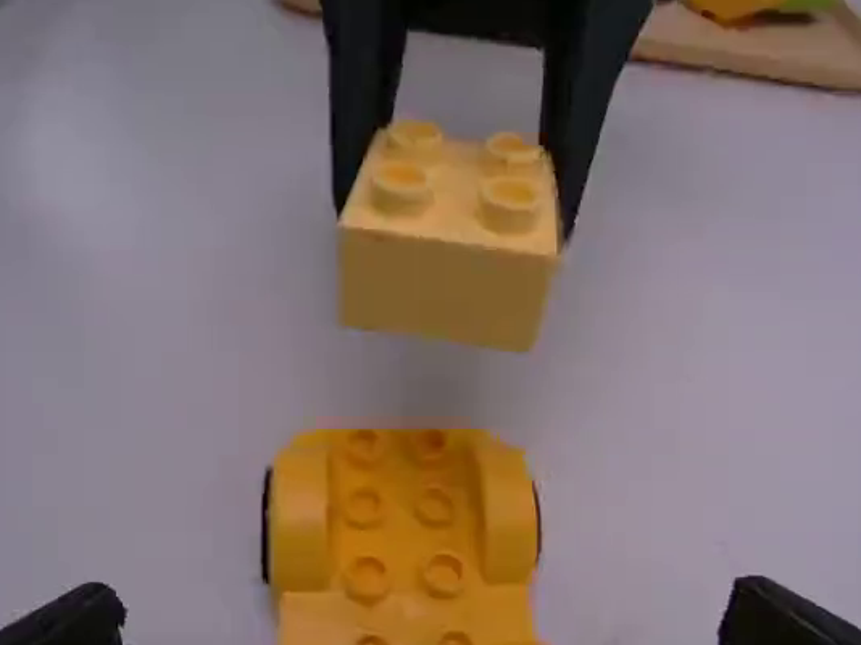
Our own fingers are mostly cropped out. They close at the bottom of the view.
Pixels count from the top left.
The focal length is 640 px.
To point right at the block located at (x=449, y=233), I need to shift 0.1 inches right and 2.1 inches up.
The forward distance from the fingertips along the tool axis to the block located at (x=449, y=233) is 0.7 inches.
